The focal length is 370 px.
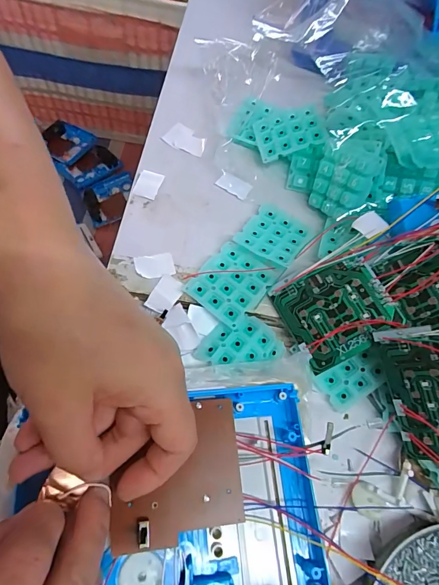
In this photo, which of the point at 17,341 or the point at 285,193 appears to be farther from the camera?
the point at 285,193

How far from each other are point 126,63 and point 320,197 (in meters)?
0.926

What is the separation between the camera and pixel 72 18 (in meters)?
0.901

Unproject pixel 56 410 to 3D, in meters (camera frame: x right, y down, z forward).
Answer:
(-0.067, 0.049, 0.153)

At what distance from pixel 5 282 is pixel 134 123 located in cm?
116.2

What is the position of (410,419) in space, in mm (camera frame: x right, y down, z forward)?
(132, 88, 257)

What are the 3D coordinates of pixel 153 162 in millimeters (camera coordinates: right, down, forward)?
(-61, -119, 343)

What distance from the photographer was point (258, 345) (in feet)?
0.903

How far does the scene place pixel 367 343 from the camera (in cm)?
26.2

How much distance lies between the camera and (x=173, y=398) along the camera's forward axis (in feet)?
0.549

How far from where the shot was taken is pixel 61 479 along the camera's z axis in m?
0.190

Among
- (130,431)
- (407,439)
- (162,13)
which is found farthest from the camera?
(162,13)

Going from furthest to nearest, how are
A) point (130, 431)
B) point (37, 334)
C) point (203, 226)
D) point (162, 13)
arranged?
point (162, 13)
point (203, 226)
point (130, 431)
point (37, 334)

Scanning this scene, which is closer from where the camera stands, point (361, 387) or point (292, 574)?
point (292, 574)

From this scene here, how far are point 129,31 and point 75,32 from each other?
0.463 ft

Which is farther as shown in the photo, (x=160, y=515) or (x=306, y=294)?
(x=306, y=294)

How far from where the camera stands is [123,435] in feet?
0.650

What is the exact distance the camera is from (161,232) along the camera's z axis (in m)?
0.309

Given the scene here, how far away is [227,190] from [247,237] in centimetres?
6.0

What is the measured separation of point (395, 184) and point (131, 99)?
38.85 inches

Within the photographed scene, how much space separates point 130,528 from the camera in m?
0.199

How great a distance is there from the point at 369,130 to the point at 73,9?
36.36 inches

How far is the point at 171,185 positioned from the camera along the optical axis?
33.2 cm
